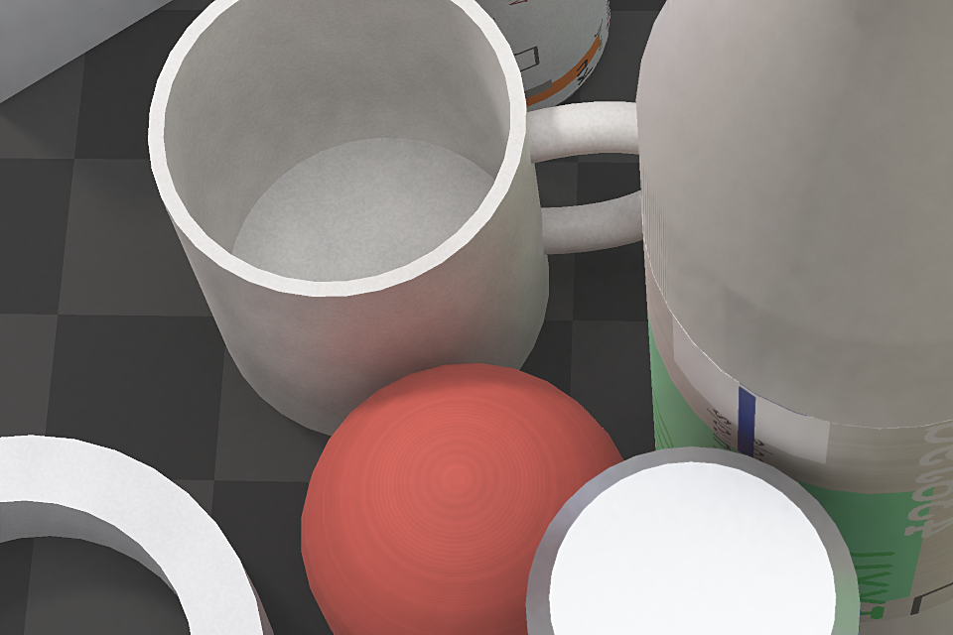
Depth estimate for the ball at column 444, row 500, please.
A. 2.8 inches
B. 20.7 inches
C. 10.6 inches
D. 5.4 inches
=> B.
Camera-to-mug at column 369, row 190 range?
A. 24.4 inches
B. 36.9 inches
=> A.
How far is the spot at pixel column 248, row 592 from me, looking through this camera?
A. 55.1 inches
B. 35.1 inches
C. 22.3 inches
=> C.
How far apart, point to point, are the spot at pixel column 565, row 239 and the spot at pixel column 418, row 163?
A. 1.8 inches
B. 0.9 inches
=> A.
